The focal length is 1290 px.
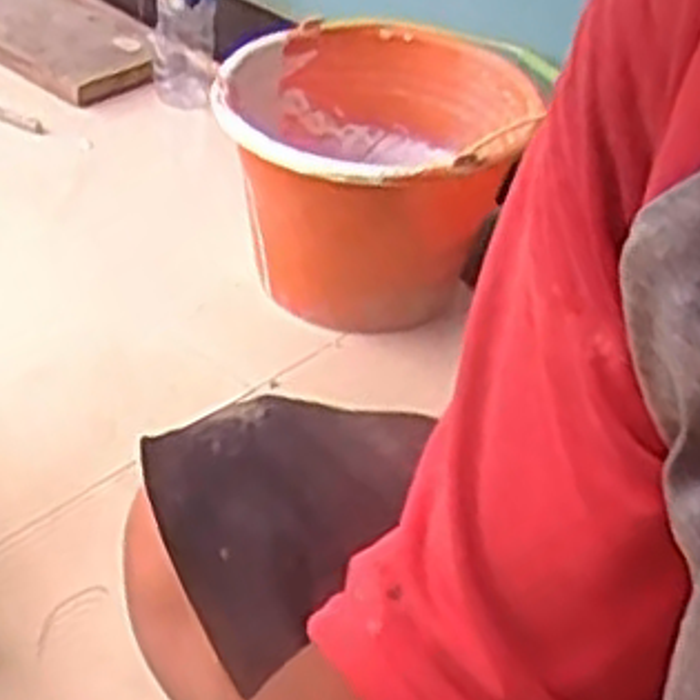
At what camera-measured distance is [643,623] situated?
0.331 m

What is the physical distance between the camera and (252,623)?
1.664ft

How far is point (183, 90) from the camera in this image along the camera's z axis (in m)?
1.441

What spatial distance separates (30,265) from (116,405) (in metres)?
0.207

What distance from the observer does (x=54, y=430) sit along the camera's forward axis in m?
1.061

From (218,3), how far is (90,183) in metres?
0.251

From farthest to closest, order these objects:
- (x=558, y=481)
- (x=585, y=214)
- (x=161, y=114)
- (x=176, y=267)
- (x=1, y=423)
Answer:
(x=161, y=114)
(x=176, y=267)
(x=1, y=423)
(x=558, y=481)
(x=585, y=214)

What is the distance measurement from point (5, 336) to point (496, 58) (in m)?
0.506

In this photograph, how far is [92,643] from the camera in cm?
85.4

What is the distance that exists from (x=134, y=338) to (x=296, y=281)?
15.9cm

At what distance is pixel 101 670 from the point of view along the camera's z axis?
0.833 metres

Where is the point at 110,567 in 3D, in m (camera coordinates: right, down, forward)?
(-0.170, 0.154, 0.901)

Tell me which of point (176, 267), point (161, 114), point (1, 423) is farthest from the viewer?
point (161, 114)

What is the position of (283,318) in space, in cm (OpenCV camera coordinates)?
(-6.3, -2.9, 120.7)

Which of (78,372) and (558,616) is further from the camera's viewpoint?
(78,372)

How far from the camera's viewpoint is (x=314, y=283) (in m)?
1.122

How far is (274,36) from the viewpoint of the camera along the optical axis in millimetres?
1159

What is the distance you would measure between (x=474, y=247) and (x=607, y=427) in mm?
890

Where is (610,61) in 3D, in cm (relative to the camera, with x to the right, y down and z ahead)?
(5.5, -6.1, 28.3)

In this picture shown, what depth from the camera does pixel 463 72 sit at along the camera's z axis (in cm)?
122.6

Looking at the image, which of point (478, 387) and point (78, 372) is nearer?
point (478, 387)

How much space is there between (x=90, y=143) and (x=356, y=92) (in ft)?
1.025
